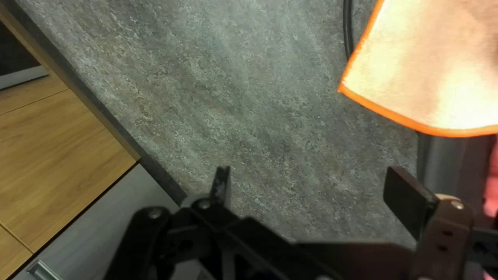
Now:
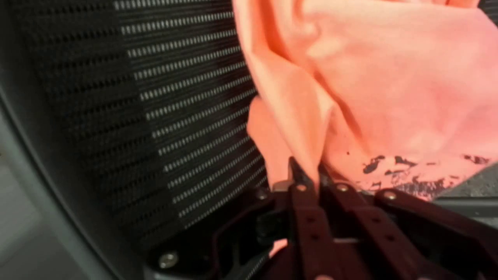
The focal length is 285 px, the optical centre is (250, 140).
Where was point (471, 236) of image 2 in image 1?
on the gripper
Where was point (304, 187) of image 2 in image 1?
on the gripper
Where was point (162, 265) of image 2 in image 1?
on the gripper
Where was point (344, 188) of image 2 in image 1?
on the gripper
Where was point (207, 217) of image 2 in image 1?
on the gripper
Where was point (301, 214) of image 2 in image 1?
on the gripper
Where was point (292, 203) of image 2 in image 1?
on the gripper
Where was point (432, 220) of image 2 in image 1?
on the gripper
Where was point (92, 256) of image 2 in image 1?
out of view
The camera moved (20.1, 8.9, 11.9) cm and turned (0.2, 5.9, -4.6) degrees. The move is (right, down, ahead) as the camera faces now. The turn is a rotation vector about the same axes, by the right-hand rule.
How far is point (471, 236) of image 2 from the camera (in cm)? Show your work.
Same point in image 1: it moves with the camera, so can't triangulate
Depth ~ 9.5 cm
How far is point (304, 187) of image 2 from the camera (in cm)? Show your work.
Same point in image 1: it moves with the camera, so can't triangulate
Depth ~ 12.8 cm
